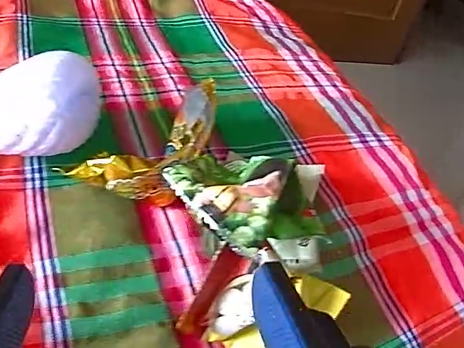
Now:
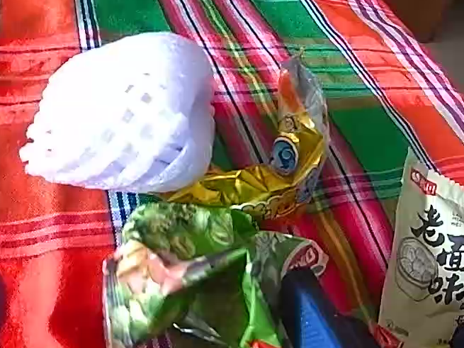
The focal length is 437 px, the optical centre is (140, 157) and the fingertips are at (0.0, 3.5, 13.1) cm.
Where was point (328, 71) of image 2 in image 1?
[215, 77]
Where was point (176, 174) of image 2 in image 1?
[54, 141]
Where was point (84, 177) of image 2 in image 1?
[2, 146]
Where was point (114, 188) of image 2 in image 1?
[23, 153]
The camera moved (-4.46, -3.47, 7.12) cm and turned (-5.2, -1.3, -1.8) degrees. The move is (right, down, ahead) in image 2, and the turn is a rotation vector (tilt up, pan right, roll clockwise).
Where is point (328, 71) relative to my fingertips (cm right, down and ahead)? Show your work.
In image 1: (215, 77)
Lens distortion: too large to triangulate
Estimated depth ≈ 23.3 cm
Right of the camera ≈ 10.9 cm
Down from the camera ≈ -5.0 cm
Offset = (right, down, depth) - fingertips = (10.9, -5.0, 23.3) - (0.0, 3.5, 13.1) = (10.9, -8.5, 10.2) cm
Is that point where the fingertips would close? no
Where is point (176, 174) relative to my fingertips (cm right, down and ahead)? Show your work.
In image 1: (54, 141)
Lens distortion: small
Corrected for the turn = (54, 141) rotated by (5.2, 1.3, 1.8) degrees = (65, 99)
Disparity in x = 65 - 176 = -111 px
Pixels from centre = 65 - 140 = -75 px
Depth = (focal length × move right - pixels from centre × move ahead) / disparity = (437 × (-4.46) - (-75) × 7.12) / (-111) = (-1949.02 - (-534)) / (-111) = -1415.02 / (-111) = 12.7 cm
Right of the camera = (x - centre x) × depth / focal length = (176 - 140) × 12.7 / 437 = 1.0 cm
Down from the camera = (y - centre y) × depth / focal length = (174 - 157) × 12.7 / 437 = 0.5 cm
Offset = (right, down, depth) - fingertips = (1.0, 0.5, 12.7) - (0.0, 3.5, 13.1) = (1.0, -3.0, -0.4) cm
Is that point where the fingertips would close? no
